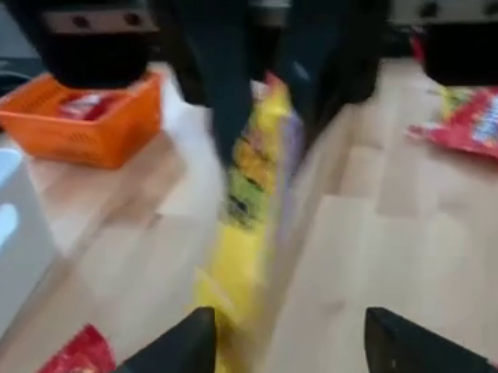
Prompt: Which of the yellow packet at x=234, y=276 or the red candy packet at x=78, y=365 sits with a smaller gap to the image's upper border?
Response: The yellow packet

Prompt: If this shot were displayed unmirrored, unlike a selfie preview, is the yellow packet at x=234, y=276 on the right or left of the red candy packet at x=78, y=365?
Response: Right

Prompt: If a second camera were placed far out along the first camera's view direction, facing back at it, which object would it see as closer, the yellow packet at x=234, y=276 or the red candy packet at x=78, y=365?
Response: The red candy packet

Prompt: Does a band rising from the image's bottom edge touch the red candy packet at x=78, y=365 before it touches the yellow packet at x=234, y=276?
Response: Yes

Prompt: After rotating the image 180 degrees, does the red candy packet at x=78, y=365 appear to the left of the yellow packet at x=234, y=276?
Response: No

